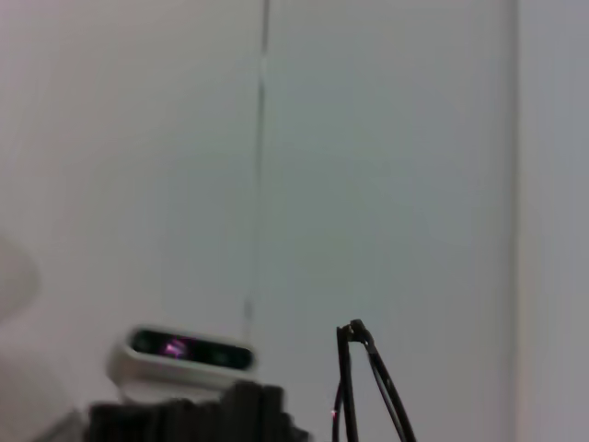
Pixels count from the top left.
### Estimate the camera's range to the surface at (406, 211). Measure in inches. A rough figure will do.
32 inches

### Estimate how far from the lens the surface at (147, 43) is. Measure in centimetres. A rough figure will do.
79 centimetres

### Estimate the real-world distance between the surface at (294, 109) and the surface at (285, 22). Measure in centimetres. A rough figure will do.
13 centimetres

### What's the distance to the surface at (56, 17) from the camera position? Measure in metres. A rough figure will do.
0.78 metres

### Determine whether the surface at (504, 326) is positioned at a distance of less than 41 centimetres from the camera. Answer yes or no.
no

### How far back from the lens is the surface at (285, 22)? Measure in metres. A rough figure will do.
0.82 metres

